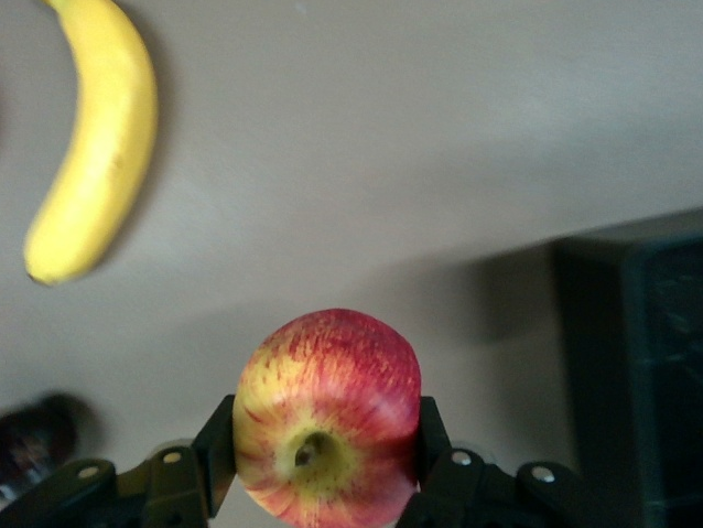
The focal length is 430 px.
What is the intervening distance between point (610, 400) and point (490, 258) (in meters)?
0.112

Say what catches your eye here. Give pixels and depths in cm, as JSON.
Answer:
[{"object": "apple", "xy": [327, 418], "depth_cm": 12.5}]

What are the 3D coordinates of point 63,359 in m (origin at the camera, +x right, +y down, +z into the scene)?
(-0.212, 0.071, 0.313)

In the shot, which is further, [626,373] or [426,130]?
[426,130]

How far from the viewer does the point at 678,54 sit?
10.74 inches

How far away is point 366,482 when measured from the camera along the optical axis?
12.8 cm

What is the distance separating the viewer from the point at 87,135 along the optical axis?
24.9 cm

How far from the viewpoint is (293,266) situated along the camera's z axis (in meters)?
0.299

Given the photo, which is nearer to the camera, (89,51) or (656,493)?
(656,493)

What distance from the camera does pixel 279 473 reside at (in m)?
0.130

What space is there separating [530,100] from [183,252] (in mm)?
256

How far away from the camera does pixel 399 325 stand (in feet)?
0.999

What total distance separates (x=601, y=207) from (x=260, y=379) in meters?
0.265

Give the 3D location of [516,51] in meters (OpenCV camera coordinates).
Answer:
(0.106, -0.137, 0.273)

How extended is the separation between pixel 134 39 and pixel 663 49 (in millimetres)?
330

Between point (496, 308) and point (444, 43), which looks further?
point (496, 308)

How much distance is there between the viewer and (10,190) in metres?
0.294

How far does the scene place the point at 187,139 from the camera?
0.940ft
